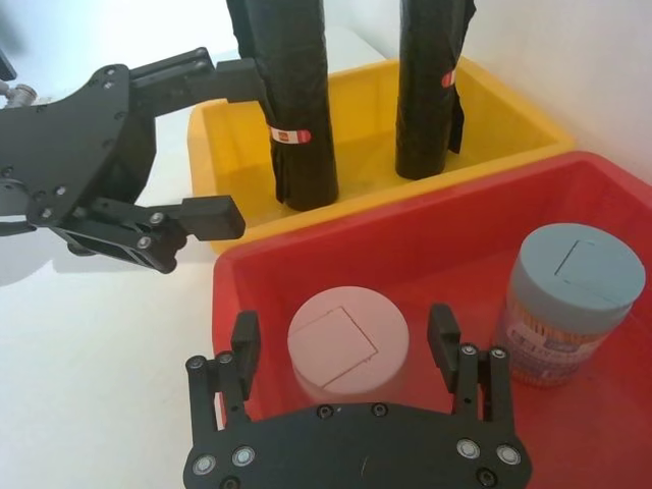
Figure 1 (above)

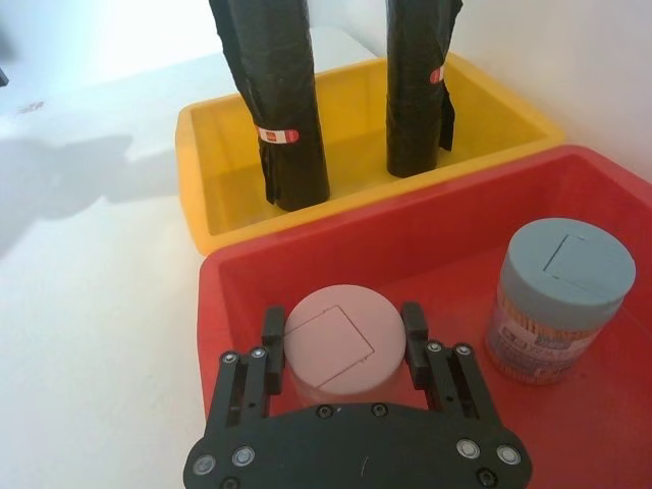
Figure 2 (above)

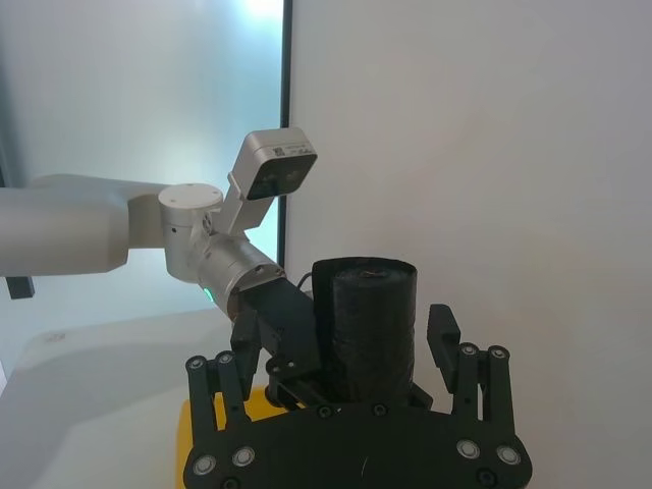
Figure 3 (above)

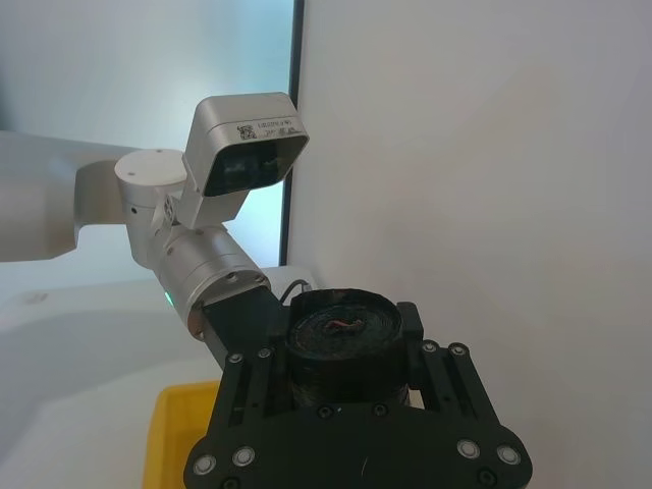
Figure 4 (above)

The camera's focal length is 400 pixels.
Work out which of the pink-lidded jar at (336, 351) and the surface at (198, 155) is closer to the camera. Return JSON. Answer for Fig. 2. {"answer": "pink-lidded jar at (336, 351)"}
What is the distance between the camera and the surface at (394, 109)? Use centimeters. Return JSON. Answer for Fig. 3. {"answer_cm": 48.6}
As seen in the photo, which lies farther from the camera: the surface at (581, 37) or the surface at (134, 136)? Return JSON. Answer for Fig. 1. {"answer": "surface at (581, 37)"}
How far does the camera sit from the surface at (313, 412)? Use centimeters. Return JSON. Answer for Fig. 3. {"answer_cm": 11.6}
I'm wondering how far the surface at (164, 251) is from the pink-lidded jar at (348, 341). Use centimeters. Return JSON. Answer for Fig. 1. {"answer_cm": 7.7}
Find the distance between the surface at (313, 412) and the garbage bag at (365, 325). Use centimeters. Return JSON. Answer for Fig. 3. {"answer_cm": 9.1}
